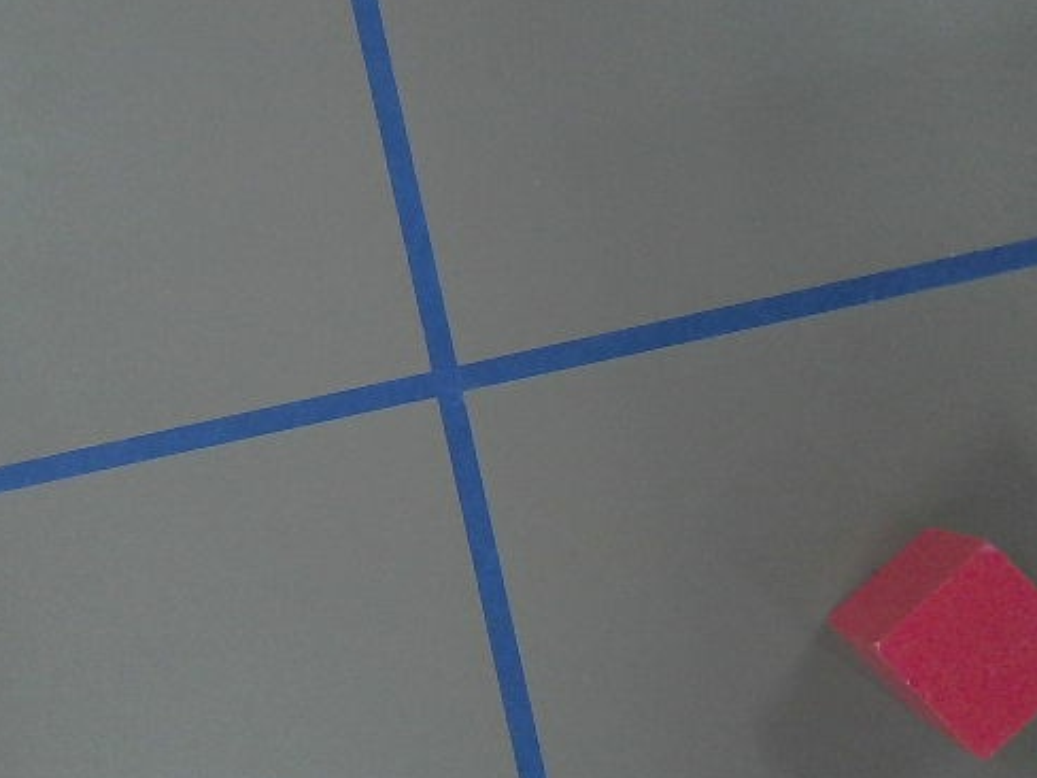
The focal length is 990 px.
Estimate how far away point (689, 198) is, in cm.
36.5
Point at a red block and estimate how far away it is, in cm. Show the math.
Pixel: (950, 623)
Endpoints: (902, 696), (1022, 576)
Size in the image = sqrt((1022 - 902)^2 + (696 - 576)^2) = 170 px
Physical size ≈ 5.3 cm
Depth = focal length * physical size / size in the image = 990 * 5.3 / 170 = 30.9 cm
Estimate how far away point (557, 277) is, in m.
0.368
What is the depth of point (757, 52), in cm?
36.4
